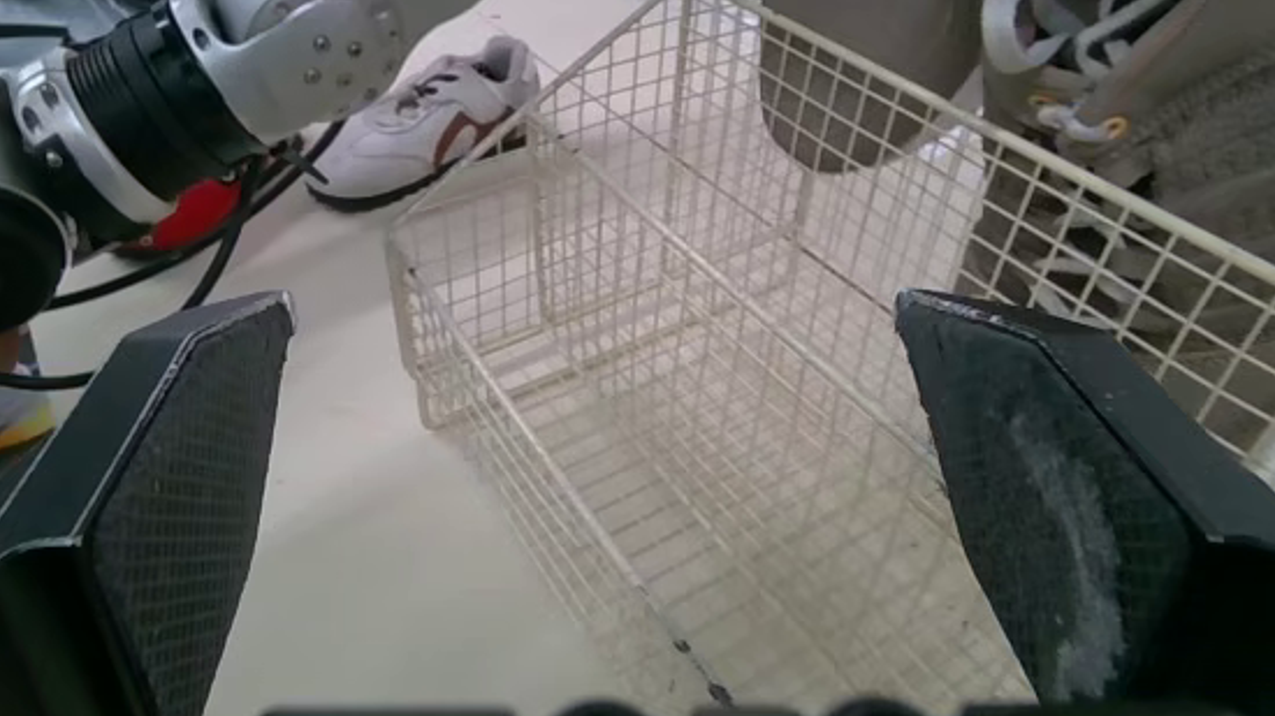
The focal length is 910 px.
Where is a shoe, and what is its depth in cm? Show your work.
Location: (436, 114)
Endpoints: (319, 200), (529, 56)
Apparent span = √((529 − 319)² + (200 − 56)²) = 255 px
Real span ≈ 15.8 cm
Depth = focal length × real span / apparent span = 910 × 15.8 / 255 = 56.4 cm
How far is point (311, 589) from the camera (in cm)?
36.4
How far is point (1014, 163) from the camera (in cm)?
23.0
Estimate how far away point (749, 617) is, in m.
0.349
